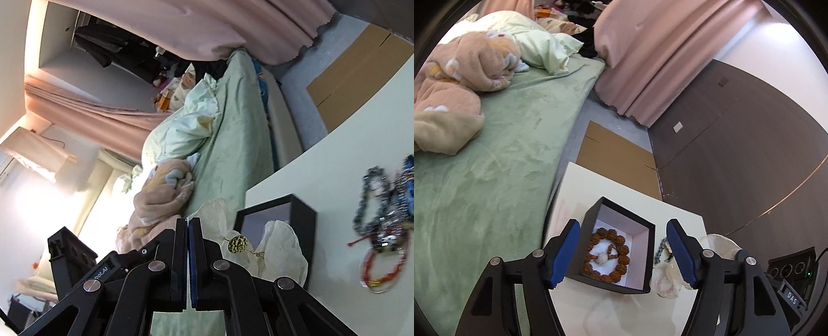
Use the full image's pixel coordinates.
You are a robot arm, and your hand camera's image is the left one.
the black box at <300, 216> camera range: 8.4 in
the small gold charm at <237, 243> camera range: 5.5 in
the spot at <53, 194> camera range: 73.1 in
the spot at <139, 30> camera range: 47.0 in
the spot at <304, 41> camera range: 45.9 in
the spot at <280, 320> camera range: 2.2 in
